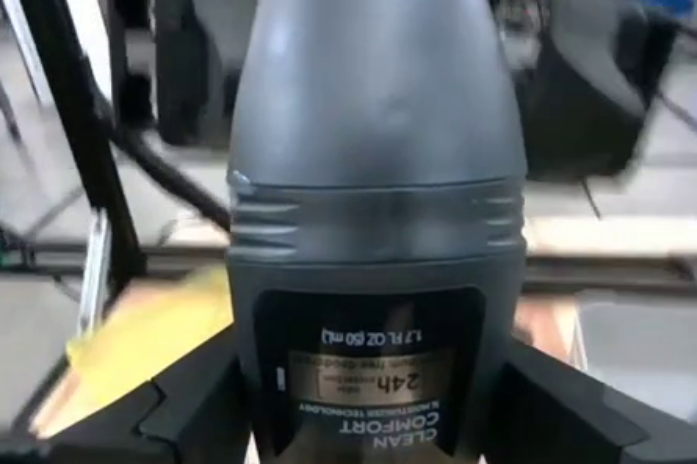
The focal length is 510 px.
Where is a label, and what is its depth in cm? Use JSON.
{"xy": [340, 381], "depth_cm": 7.4}
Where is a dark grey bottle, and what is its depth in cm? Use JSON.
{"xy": [376, 177], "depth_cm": 6.7}
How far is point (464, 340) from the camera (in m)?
0.075
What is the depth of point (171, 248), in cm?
71.5
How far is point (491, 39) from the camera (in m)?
0.072
